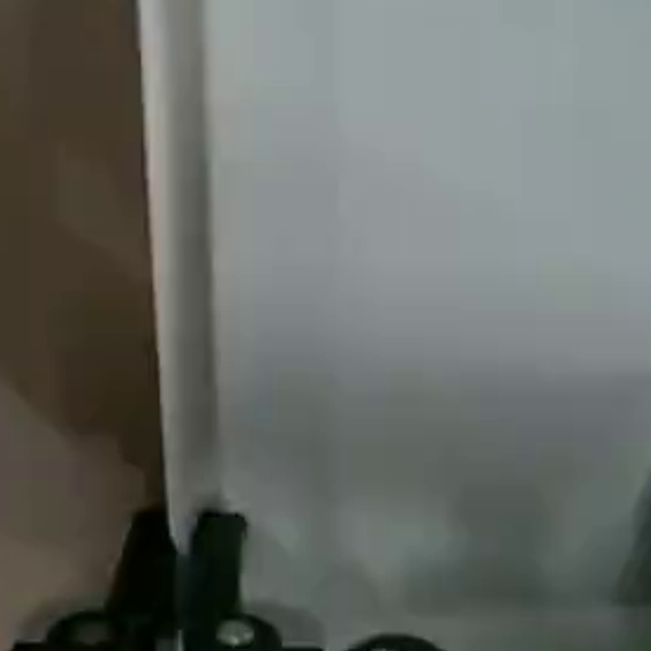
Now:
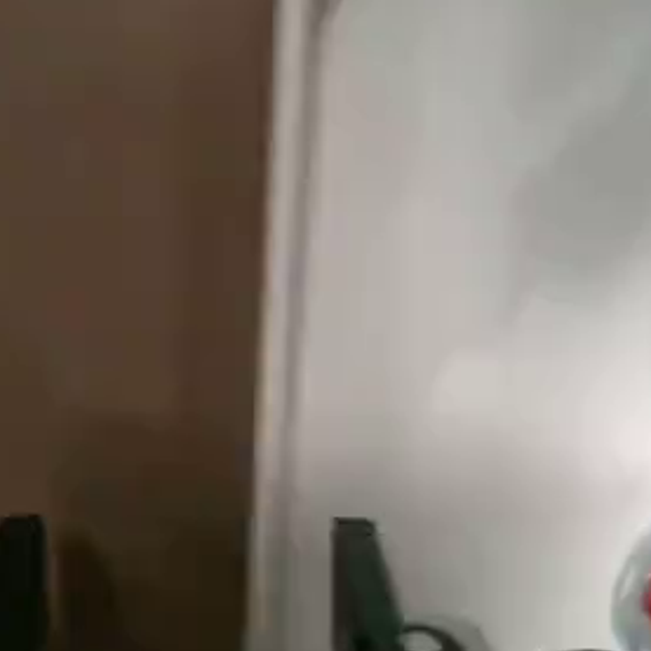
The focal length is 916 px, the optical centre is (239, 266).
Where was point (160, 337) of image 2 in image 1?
out of view
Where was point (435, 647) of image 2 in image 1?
on the gripper
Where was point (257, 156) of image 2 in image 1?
out of view
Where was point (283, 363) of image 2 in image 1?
out of view
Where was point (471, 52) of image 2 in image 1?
out of view
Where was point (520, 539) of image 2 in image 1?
out of view
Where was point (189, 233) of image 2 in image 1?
out of view
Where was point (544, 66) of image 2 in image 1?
out of view
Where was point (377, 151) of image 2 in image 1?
out of view
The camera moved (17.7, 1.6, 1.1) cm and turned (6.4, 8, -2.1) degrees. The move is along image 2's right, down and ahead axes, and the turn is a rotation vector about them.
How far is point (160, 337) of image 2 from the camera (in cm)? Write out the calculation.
In image 1: out of view, so can't triangulate
Estimated depth: about 16.7 cm
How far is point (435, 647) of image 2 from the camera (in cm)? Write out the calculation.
In image 1: it moves with the camera, so can't triangulate
Estimated depth: about 10.4 cm
